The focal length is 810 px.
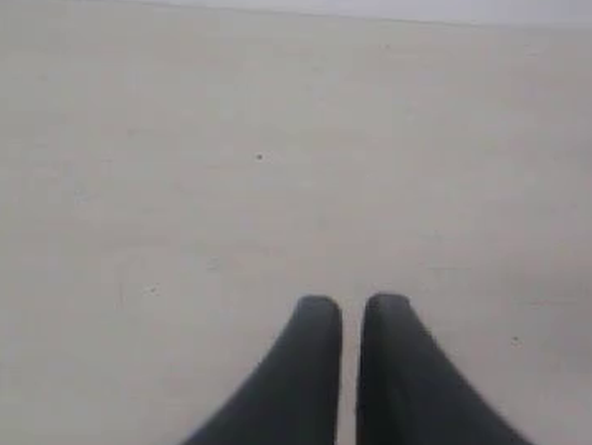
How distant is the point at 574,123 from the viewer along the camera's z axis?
55.6 cm

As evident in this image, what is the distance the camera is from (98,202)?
0.45 meters

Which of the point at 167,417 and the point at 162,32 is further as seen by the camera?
the point at 162,32

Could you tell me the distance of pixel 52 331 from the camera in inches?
14.81

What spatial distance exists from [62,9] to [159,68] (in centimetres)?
13.0

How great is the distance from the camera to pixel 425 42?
2.142ft

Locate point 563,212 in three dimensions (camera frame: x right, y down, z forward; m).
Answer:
(0.156, -0.006, 0.467)

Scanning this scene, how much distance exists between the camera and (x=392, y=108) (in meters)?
0.56

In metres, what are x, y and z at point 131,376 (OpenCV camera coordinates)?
(-0.069, 0.064, 0.357)

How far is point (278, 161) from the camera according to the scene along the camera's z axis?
496 millimetres

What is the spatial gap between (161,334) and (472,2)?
43.4 centimetres

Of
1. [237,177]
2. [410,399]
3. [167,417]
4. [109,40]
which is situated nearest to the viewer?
[410,399]

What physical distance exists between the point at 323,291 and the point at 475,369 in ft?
0.27

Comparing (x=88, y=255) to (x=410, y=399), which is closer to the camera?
(x=410, y=399)

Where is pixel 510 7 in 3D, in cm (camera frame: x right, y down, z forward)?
(18.3, -18.4, 67.6)

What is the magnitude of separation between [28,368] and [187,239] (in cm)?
10.5

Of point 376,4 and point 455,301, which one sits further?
point 376,4

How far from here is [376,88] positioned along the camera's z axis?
58.1 centimetres

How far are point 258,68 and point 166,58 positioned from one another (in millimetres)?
68

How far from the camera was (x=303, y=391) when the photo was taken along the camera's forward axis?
87mm

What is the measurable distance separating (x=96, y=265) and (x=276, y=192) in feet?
0.36

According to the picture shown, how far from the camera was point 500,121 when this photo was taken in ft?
1.80

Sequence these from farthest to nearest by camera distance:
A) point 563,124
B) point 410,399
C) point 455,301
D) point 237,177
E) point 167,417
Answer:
point 563,124
point 237,177
point 455,301
point 167,417
point 410,399
